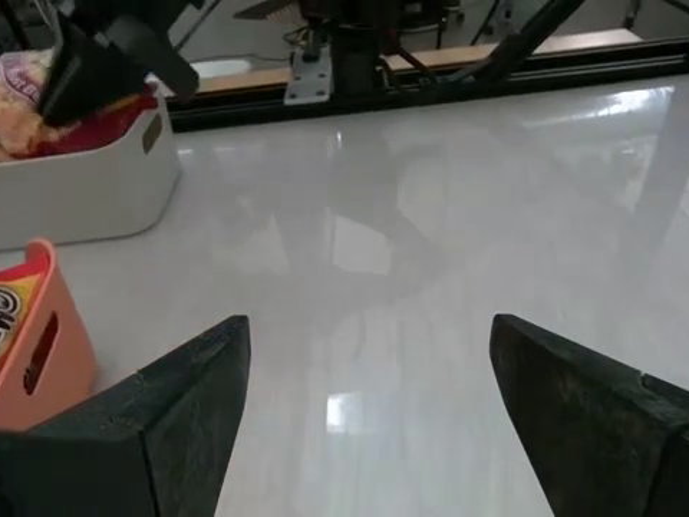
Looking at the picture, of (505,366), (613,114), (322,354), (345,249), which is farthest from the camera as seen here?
(613,114)

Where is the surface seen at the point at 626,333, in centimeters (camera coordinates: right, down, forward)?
(15.5, 4.2, 25.9)

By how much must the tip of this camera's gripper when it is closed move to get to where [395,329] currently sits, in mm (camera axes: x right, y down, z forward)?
(23, 22, 170)

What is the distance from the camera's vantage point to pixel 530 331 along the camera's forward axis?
9.6 cm

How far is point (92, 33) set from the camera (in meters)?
0.310

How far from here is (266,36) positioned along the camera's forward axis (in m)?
3.386

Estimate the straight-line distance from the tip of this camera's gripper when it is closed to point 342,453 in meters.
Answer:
0.138

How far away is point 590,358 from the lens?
0.271 feet

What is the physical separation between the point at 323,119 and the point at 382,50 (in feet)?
0.313

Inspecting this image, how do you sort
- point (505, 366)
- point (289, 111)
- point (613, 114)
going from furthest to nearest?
point (289, 111), point (613, 114), point (505, 366)

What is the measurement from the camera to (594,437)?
0.237 ft

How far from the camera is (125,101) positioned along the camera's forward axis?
1.189ft

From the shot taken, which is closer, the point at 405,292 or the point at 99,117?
the point at 405,292

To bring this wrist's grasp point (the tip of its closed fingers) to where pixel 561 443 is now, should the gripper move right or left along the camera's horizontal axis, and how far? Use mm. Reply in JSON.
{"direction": "right", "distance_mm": 31}

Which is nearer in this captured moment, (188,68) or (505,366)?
(505,366)

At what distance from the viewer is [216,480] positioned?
8.5cm

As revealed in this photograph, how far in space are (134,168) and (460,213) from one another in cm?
25.3

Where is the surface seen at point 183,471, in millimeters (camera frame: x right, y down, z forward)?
(-25, 33, 70)

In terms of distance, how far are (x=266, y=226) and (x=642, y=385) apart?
324mm

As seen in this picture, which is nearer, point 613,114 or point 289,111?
point 613,114

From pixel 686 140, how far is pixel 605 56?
0.181 metres

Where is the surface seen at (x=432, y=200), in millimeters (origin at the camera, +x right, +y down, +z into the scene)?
(70, -46, 374)

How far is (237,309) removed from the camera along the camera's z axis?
1.007ft

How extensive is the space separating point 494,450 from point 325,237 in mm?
192

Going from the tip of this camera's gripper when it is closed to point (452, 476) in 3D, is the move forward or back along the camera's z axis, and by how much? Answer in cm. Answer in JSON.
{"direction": "forward", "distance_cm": 10.2}

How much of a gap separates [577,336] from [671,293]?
0.068 meters

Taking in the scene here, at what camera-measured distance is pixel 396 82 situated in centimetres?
51.4
